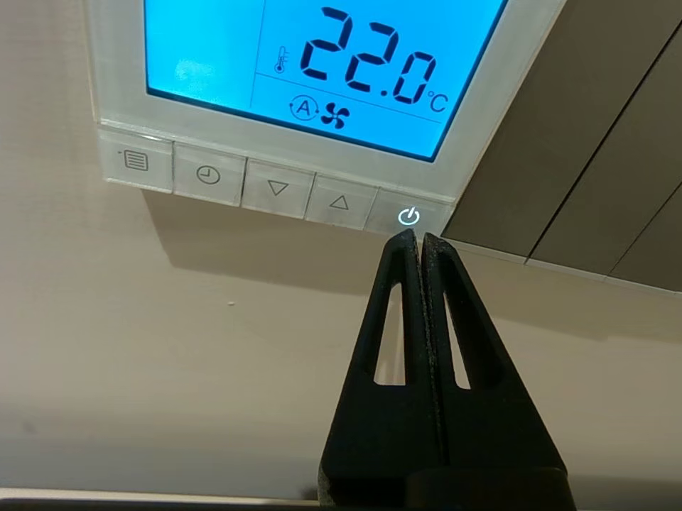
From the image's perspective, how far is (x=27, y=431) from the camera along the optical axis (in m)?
0.234

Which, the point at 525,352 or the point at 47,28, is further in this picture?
the point at 525,352

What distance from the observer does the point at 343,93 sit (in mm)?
100

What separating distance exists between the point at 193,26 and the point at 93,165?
0.193 ft

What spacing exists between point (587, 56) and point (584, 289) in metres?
0.096

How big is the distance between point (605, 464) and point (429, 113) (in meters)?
0.281

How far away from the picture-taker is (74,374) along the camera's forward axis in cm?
20.2

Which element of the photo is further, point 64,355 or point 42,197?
point 64,355

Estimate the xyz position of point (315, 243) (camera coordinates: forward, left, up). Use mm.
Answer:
(150, 8, 4)

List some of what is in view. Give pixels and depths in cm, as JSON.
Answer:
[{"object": "lit power button", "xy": [410, 216], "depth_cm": 12.1}]

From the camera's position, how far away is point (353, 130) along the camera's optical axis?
10.6 cm

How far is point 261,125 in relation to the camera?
106 millimetres

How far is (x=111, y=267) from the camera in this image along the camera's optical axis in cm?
15.8

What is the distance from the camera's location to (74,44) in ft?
0.361

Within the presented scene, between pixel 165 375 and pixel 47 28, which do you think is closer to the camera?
pixel 47 28

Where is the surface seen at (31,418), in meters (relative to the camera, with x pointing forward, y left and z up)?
(0.226, 0.143, -0.076)

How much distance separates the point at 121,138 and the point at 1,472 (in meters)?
0.250

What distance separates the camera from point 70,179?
0.135 metres
